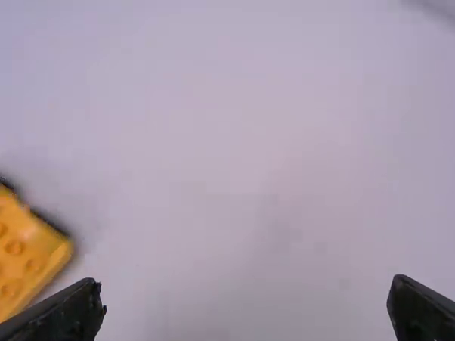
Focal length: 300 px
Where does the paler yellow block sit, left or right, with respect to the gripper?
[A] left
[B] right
[A]
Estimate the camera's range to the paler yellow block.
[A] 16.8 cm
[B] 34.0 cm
[A]
